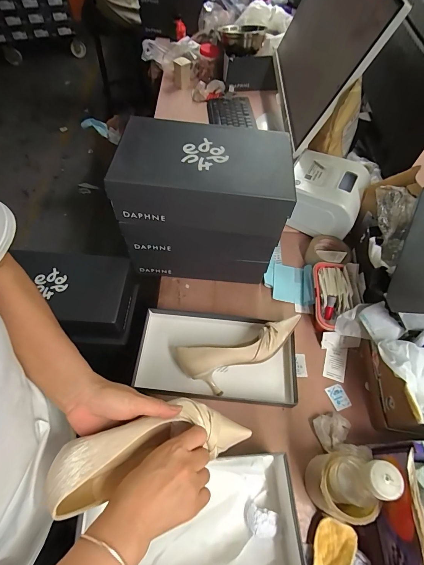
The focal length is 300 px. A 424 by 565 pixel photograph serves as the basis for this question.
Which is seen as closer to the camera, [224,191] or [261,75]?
[224,191]

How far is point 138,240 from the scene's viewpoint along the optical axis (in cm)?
58.4

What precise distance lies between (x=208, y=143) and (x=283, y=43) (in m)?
0.831

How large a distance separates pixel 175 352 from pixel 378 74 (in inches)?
32.89

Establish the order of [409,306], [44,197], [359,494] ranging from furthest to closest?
[44,197]
[409,306]
[359,494]

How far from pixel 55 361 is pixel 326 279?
0.546m

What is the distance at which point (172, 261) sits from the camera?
0.651 meters

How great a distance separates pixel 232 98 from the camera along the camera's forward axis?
1059 mm

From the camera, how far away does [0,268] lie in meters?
0.358

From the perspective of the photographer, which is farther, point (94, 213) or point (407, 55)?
point (94, 213)

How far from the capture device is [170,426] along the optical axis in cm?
39.9

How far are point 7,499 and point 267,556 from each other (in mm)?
360

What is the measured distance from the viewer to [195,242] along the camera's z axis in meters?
0.578

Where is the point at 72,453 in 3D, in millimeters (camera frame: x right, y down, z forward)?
(-143, 175, 307)

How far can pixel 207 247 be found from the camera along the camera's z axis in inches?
23.04

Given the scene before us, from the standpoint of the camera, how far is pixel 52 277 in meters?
0.624

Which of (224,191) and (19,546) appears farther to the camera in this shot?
(224,191)

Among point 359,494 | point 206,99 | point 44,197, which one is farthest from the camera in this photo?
point 44,197

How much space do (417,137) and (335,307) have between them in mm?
543

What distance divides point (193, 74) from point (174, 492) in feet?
4.026

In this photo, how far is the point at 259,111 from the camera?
3.447ft

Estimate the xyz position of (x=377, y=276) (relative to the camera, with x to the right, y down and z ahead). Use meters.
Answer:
(0.305, -0.012, 0.557)

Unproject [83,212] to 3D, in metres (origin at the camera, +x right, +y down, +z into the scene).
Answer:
(-0.716, -0.386, 1.678)
